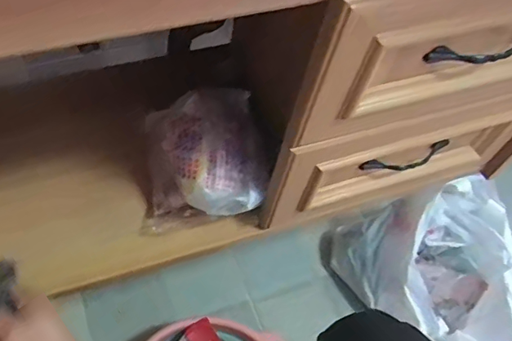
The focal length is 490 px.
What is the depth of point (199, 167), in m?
0.58
